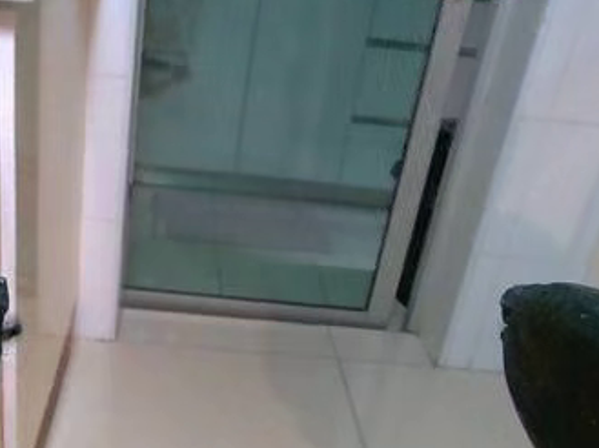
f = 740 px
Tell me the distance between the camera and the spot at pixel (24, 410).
3.0 ft.
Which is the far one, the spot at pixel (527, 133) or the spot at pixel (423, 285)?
The spot at pixel (423, 285).
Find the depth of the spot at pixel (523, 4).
4.3 ft.
